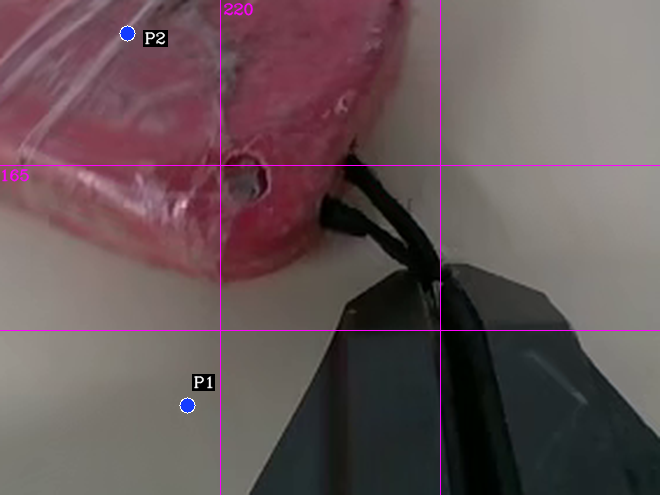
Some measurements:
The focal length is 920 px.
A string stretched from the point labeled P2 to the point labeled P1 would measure 1.5 inches.
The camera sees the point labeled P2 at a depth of 3.7 inches.
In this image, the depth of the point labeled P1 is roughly 3.7 inches.
